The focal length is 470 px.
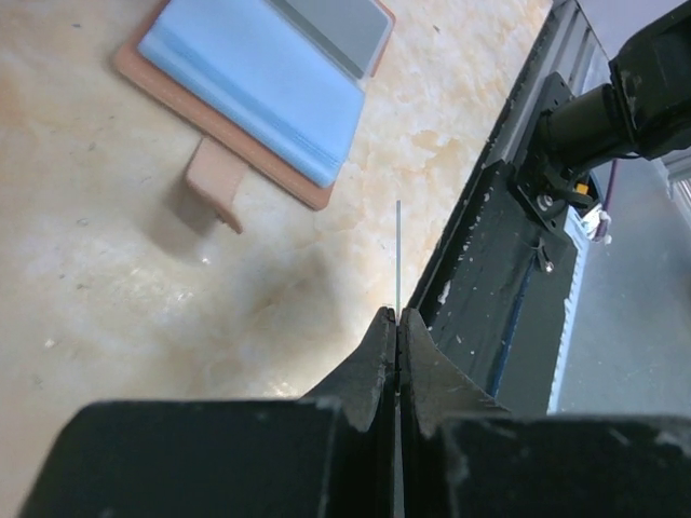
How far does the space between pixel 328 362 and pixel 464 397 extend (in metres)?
0.14

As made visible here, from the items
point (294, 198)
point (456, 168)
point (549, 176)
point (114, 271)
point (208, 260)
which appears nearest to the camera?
point (114, 271)

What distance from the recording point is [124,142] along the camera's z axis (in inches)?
7.21

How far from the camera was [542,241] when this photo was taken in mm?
348

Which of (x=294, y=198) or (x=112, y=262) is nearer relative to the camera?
(x=112, y=262)

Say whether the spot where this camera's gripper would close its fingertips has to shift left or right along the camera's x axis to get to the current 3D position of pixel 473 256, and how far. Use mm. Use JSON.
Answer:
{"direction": "right", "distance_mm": 67}

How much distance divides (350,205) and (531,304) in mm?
162

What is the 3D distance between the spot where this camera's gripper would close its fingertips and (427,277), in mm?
124

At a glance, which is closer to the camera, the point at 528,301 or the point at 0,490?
the point at 0,490

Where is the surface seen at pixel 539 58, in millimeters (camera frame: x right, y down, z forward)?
(200, -208, 461)

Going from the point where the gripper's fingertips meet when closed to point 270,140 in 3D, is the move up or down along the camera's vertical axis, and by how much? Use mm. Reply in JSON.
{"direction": "up", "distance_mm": 72}

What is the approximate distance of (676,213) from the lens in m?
0.63

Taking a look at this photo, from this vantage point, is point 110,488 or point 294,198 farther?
point 294,198

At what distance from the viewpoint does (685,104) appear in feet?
0.96

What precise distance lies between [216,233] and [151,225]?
0.03 meters

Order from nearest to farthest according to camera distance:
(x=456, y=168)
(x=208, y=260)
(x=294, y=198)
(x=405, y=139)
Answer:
(x=208, y=260)
(x=294, y=198)
(x=405, y=139)
(x=456, y=168)

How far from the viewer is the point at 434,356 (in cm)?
10.0

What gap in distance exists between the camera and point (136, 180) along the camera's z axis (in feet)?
0.60

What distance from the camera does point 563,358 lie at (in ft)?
1.08

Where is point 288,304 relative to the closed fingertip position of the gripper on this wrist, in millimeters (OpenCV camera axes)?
(-41, 1, 60)

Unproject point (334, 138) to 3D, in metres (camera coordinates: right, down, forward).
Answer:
(-0.005, -0.059, 0.229)

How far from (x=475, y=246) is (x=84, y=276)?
222 mm

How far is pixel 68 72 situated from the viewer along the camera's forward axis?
0.18 m

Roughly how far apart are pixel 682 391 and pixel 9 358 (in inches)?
22.81

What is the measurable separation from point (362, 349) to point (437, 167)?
0.22 meters

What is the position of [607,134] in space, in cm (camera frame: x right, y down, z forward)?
(20.9, -10.0, 34.9)

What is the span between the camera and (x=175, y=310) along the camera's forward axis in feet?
0.59
